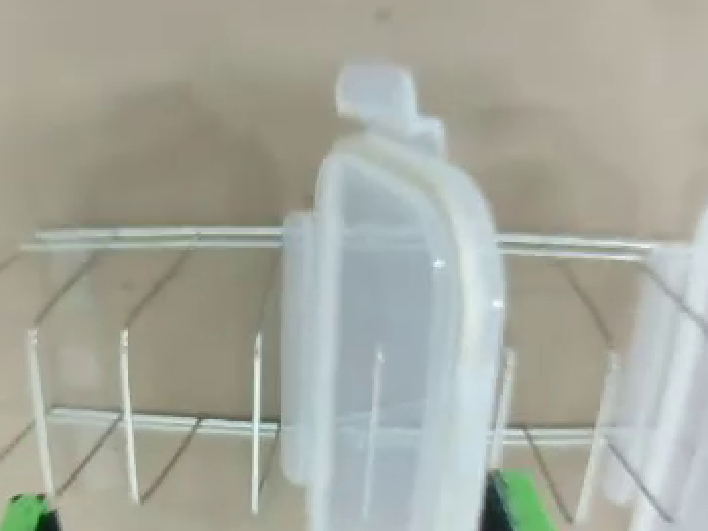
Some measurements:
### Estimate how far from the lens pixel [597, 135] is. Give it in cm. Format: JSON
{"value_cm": 29.8}

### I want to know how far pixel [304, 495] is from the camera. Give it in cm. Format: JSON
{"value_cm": 34.3}

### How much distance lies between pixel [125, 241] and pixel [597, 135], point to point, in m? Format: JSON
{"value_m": 0.206}

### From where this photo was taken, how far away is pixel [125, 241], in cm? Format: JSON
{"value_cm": 31.0}

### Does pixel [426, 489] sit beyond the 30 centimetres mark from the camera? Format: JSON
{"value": false}

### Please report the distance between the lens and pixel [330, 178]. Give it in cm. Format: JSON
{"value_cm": 29.1}

